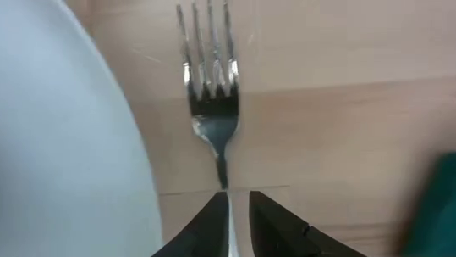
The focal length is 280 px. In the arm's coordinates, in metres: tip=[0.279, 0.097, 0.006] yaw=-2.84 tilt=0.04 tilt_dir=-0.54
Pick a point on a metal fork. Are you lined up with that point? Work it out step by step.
Metal fork: pixel (212, 97)
Spot straight below the gripper: (235, 178)
Error right in the image ≈ -0.011 m
Error up in the image ≈ 0.037 m
Image right, in the arm's axes = (cos(yaw), sin(yaw)) = (cos(-2.84), sin(-2.84)) = (-0.955, -0.297)
Image up, in the arm's axes = (-sin(yaw), cos(yaw)) = (0.297, -0.955)
Move = error right × image right + error up × image up = -0.011 × (-0.955, -0.297) + 0.037 × (0.297, -0.955) = (0.021, -0.032) m
New position = tip + move = (0.279, 0.097) + (0.021, -0.032) = (0.300, 0.065) m
Length of the move = √(0.021² + (-0.032)²) = 0.038 m
Lined up (within 0.02 m)? 0.038 ≥ 0.02, so no
